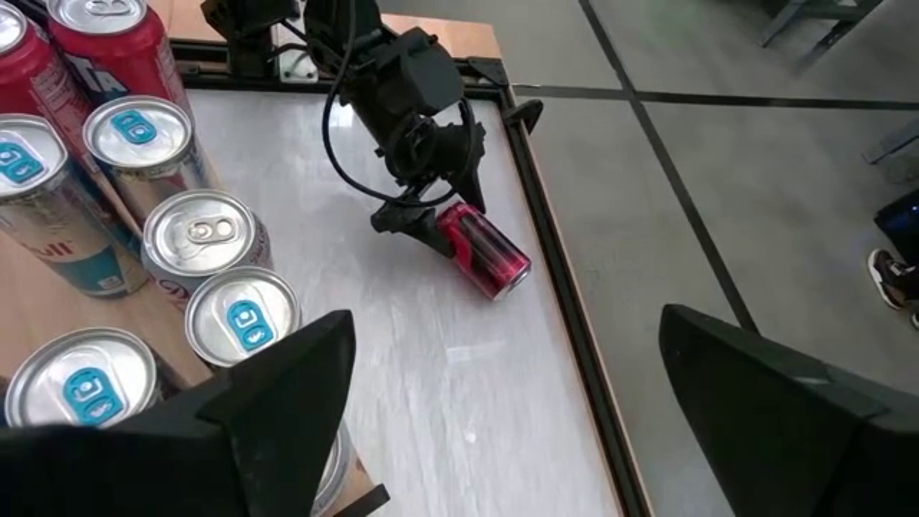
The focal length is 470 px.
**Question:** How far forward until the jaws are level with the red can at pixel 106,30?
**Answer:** About 233 mm.

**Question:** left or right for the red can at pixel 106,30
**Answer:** Left.

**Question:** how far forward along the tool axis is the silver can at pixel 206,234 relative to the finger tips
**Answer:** About 141 mm.

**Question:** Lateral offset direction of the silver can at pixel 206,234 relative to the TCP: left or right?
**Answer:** Left.

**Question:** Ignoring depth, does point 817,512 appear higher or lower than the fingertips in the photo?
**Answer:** Lower.

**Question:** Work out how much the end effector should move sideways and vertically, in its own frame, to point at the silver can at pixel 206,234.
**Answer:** Left by 147 mm, then down by 21 mm.

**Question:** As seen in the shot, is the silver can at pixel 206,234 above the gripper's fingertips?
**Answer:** Yes.

